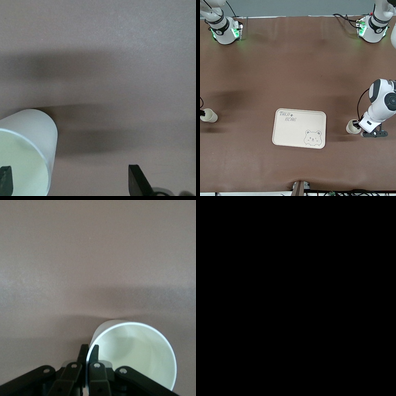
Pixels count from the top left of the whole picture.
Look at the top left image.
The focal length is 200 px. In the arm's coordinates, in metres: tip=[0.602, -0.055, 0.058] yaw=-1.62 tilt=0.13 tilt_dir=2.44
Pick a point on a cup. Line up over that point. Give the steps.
Cup: pixel (28, 132)
Where the gripper would land: (77, 137)
Error right in the picture ≈ -0.031 m
Error up in the picture ≈ 0.034 m
Picture right, in the arm's axes = (cos(yaw), sin(yaw)) = (cos(-1.62), sin(-1.62)) = (-0.049, -0.999)
Picture up, in the arm's axes = (-sin(yaw), cos(yaw)) = (0.999, -0.049)
Move = error right * picture right + error up * picture up = -0.031 * (-0.049, -0.999) + 0.034 * (0.999, -0.049) = (0.035, 0.029) m
Goal = tip + move = (0.602, -0.055) + (0.035, 0.029) = (0.637, -0.026) m
Distance to move = sqrt(0.035^2 + 0.029^2) = 0.045 m
Lined up before the move (within 0.02 m)? 0.045 >= 0.02, so no
